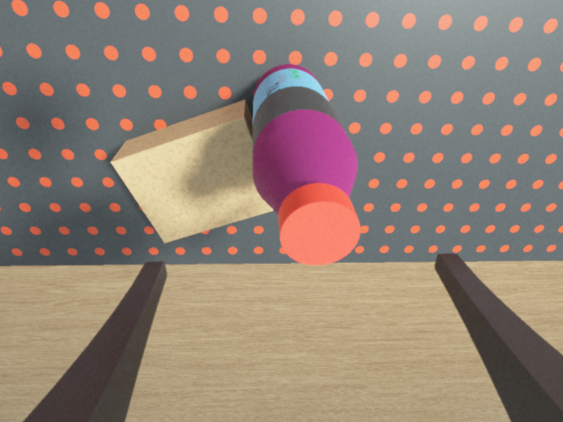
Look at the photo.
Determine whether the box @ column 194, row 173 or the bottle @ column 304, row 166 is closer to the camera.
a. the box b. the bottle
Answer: b
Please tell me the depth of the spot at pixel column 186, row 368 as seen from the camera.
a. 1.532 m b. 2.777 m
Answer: a
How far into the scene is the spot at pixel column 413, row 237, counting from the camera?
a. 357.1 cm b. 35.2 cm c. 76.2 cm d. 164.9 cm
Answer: b
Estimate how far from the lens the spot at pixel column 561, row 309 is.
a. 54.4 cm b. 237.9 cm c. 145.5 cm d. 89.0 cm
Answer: c
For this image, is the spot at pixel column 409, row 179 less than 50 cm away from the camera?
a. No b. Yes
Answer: b
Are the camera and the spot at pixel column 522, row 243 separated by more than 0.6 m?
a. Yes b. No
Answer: b
